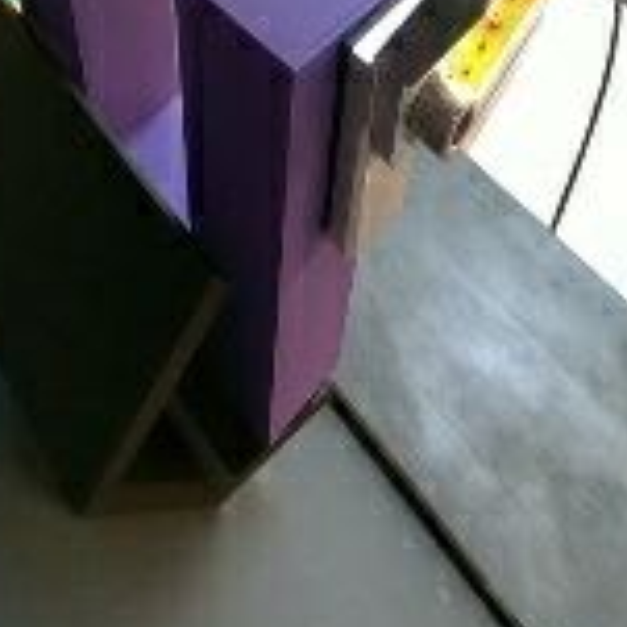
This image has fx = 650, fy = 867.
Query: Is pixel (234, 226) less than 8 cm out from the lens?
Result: No.
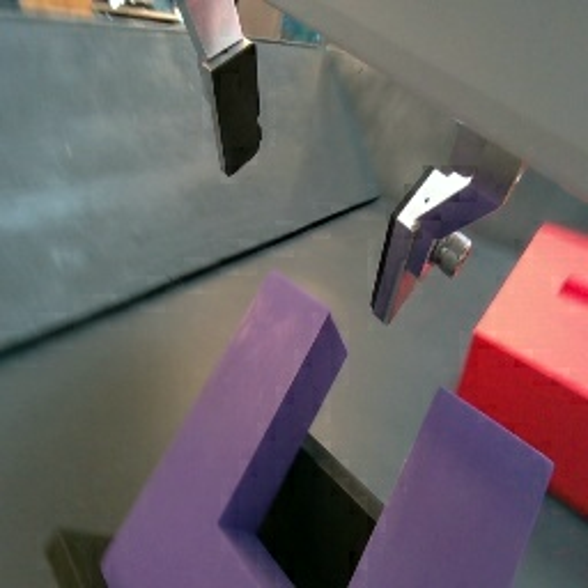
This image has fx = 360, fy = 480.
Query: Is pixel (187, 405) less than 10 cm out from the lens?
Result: No.
